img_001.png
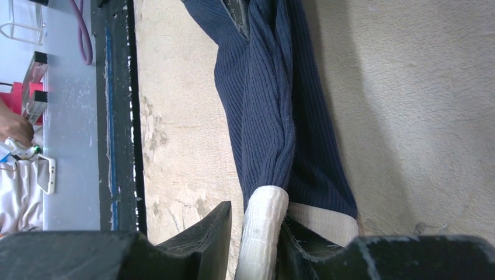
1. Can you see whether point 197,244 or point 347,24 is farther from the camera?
Point 347,24.
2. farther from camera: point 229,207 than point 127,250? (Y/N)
Y.
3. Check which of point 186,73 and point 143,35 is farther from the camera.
Point 143,35.
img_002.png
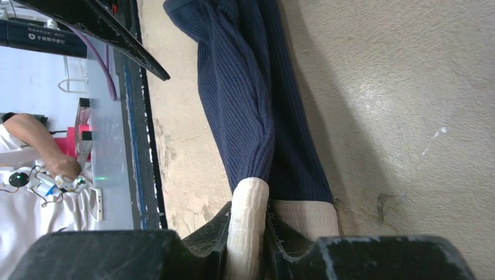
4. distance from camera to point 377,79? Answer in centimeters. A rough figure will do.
10 centimeters.
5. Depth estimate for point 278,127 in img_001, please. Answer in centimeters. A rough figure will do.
11 centimeters.
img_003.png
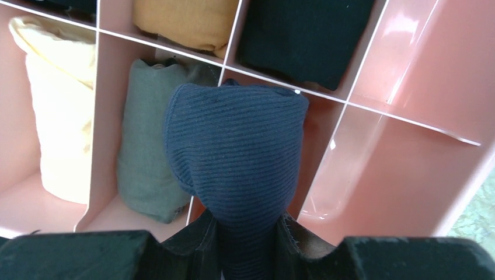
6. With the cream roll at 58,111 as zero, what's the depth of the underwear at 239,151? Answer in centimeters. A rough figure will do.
-5 centimeters.
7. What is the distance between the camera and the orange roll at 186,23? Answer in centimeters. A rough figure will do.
12 centimeters.
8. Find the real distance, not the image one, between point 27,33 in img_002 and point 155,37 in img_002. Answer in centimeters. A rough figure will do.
64 centimeters.
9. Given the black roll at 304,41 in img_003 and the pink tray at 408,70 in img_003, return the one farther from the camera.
The pink tray.
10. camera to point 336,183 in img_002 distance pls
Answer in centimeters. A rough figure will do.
12 centimeters.
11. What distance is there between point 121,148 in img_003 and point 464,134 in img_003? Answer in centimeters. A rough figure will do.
19 centimeters.
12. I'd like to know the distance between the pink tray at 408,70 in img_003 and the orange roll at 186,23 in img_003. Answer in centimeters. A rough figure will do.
15 centimeters.
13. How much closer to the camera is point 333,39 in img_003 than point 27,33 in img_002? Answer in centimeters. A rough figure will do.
56 centimeters.
